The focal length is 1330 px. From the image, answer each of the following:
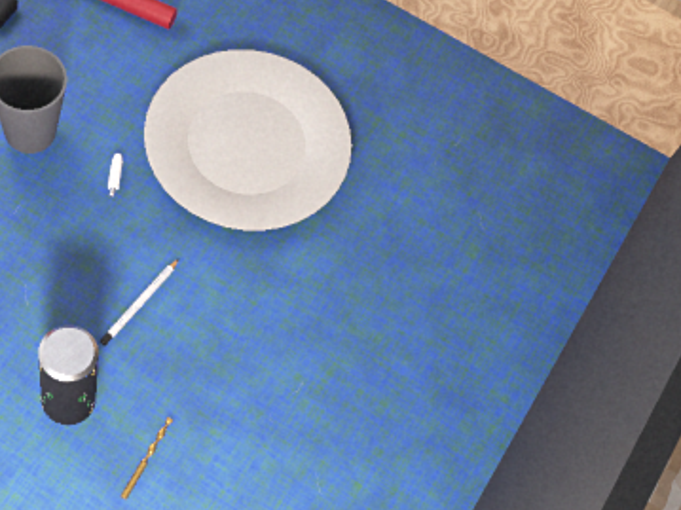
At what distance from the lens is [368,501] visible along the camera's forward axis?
4.208 ft

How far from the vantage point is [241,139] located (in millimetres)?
1423

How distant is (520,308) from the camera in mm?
1402

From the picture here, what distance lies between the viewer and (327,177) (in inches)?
55.60

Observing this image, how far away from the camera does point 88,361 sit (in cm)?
114.8
